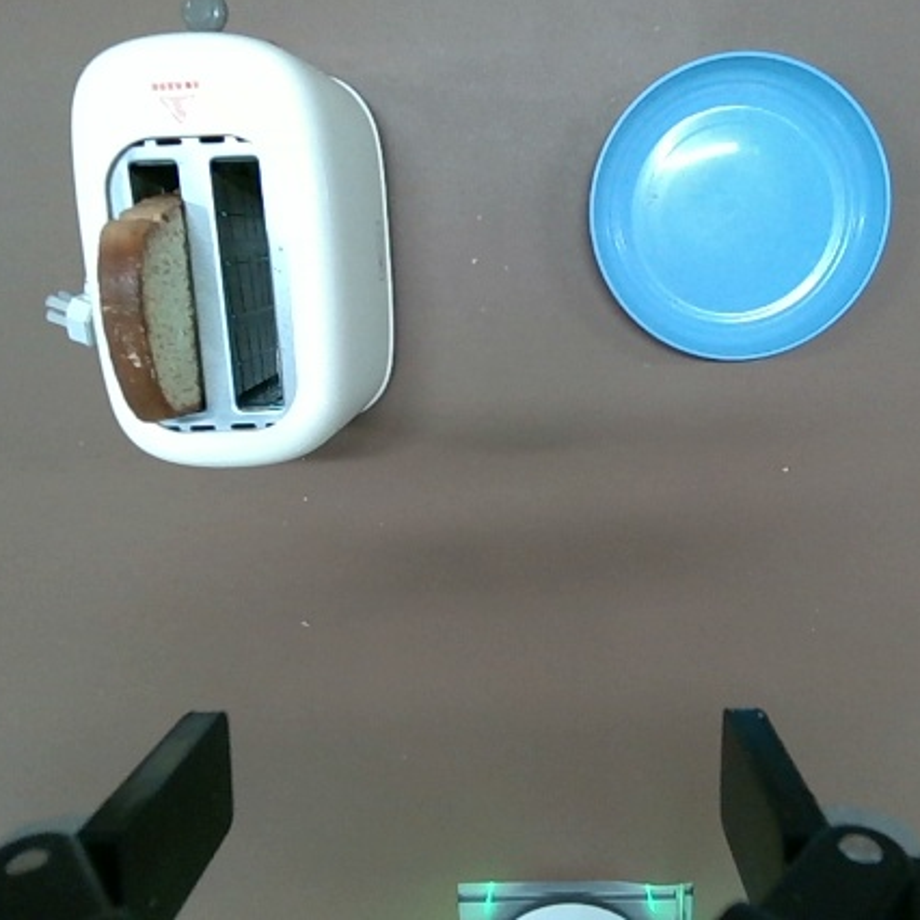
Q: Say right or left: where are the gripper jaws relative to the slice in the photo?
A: right
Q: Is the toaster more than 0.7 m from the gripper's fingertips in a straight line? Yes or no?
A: no
